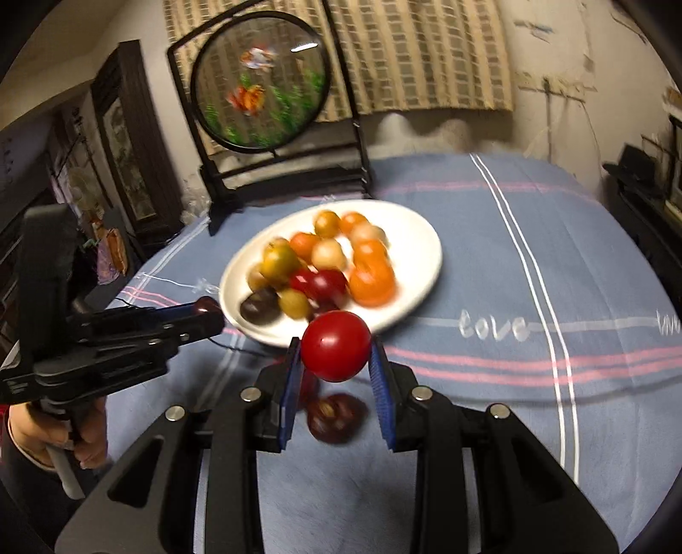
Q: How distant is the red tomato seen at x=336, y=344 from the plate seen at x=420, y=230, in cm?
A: Roughly 23.1cm.
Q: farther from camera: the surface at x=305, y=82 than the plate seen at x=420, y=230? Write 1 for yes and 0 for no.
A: 1
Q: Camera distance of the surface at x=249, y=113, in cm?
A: The depth is 40.9cm.
